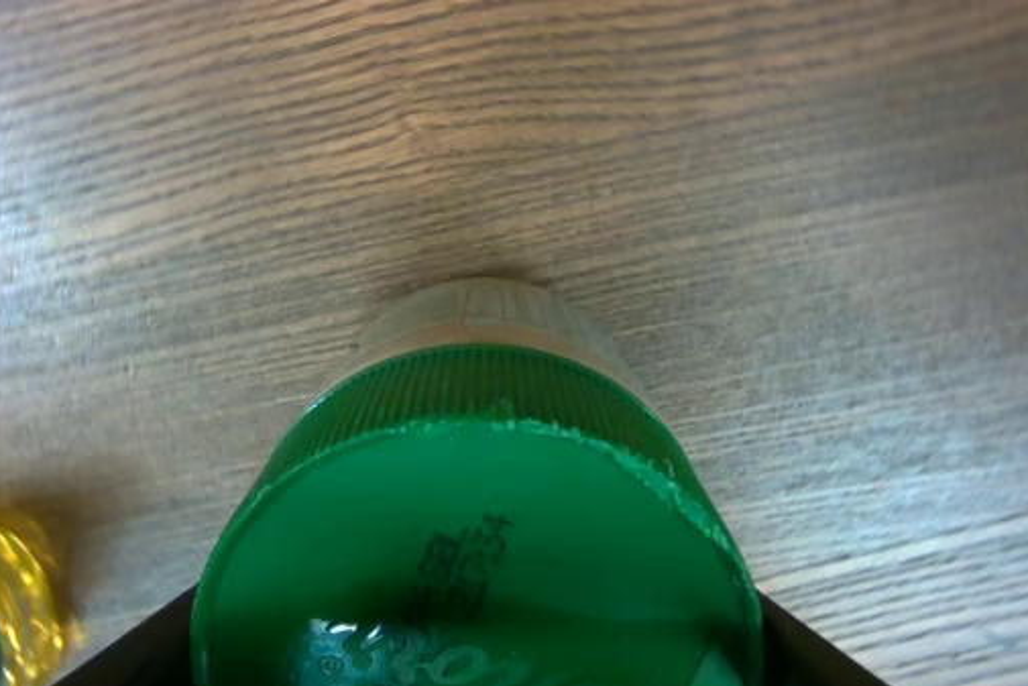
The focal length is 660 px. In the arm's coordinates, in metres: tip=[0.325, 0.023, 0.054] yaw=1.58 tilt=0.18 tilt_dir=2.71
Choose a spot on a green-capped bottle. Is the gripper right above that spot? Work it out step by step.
Green-capped bottle: pixel (475, 577)
Spot straight below the gripper: (474, 607)
Gap right in the image ≈ -0.002 m
Gap up in the image ≈ 0.017 m
Image right, in the arm's axes = (cos(yaw), sin(yaw)) = (cos(1.58), sin(1.58)) = (-0.009, 1.000)
Image up, in the arm's axes = (-sin(yaw), cos(yaw)) = (-1.000, -0.009)
Move = gap right × image right + gap up × image up = -0.002 × (-0.009, 1.000) + 0.017 × (-1.000, -0.009) = (-0.017, -0.002) m
New position = tip + move = (0.325, 0.023) + (-0.017, -0.002) = (0.308, 0.021) m
Distance to move = √((-0.017)² + (-0.002)²) = 0.017 m
Lined up (within 0.02 m)? 0.017 < 0.02, so yes
